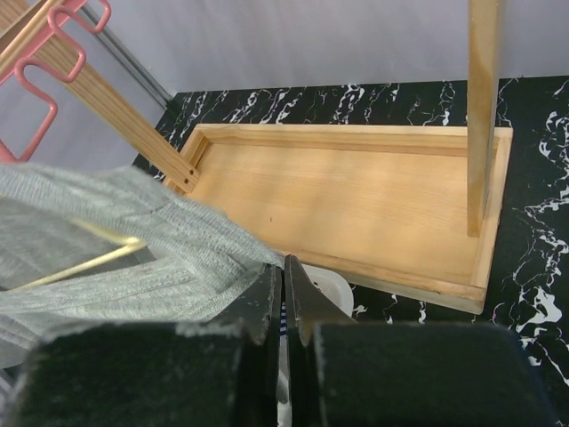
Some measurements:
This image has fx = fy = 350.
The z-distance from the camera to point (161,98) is 0.935 m.
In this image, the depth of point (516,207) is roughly 0.441 m.
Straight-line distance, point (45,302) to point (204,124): 0.582 m.
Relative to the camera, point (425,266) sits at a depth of 0.446 m.
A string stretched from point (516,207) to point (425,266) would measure 0.139 m.
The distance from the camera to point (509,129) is 0.442 m.
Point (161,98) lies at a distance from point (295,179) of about 0.548 m.
